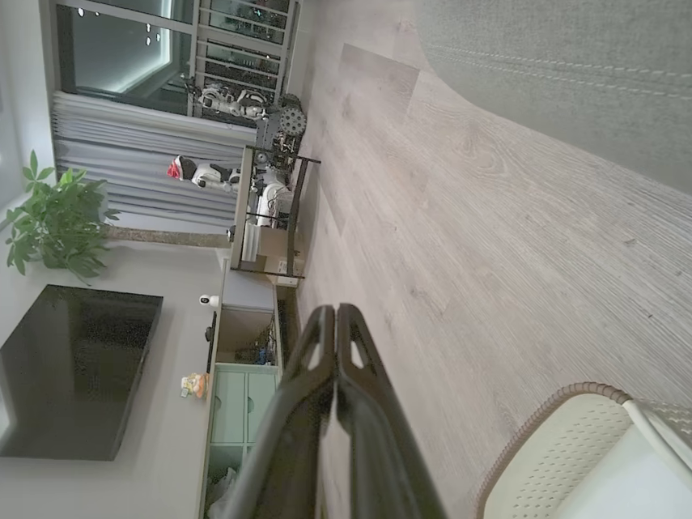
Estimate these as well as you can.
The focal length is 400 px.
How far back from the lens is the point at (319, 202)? 242.5 cm.
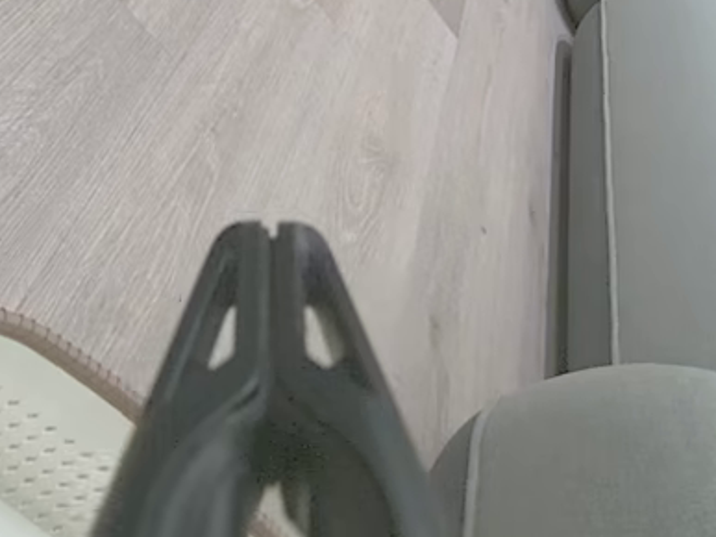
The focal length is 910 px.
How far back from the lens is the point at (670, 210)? 128.2 cm.
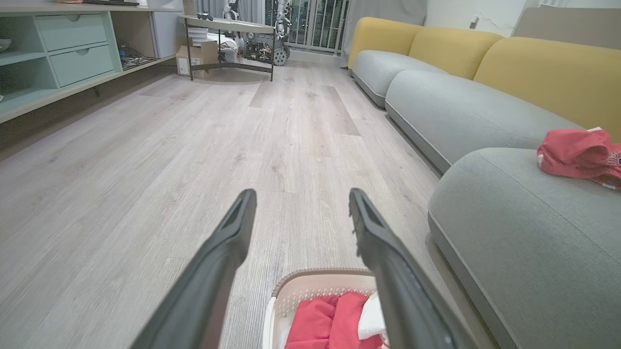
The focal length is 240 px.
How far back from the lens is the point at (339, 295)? 48.4 cm.
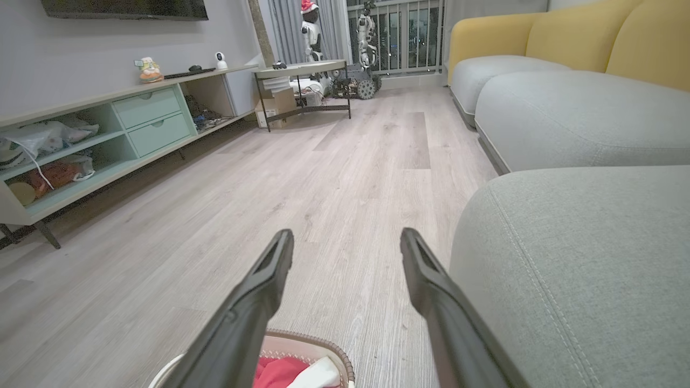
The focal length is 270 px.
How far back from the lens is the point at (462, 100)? 196.2 cm.
